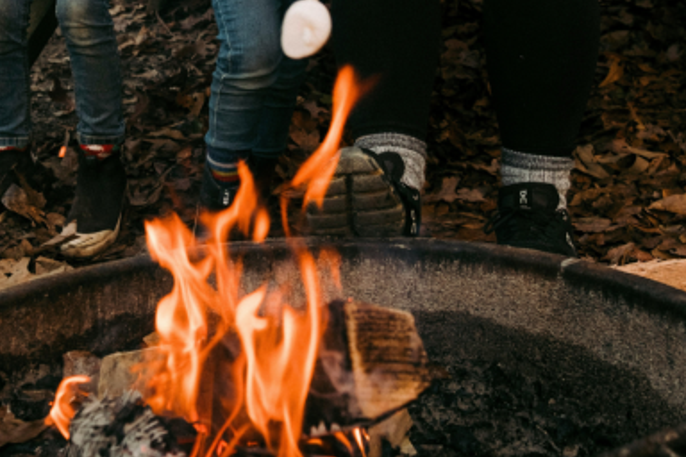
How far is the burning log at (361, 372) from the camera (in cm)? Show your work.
Endpoints: (351, 300), (351, 424)
Actual span ~ 21.5 cm
Apparent span = 424 - 300 = 124 px
Focal length ~ 780 px
Depth = focal length * actual span / apparent span = 780 * 21.5 / 124 = 135.2 cm
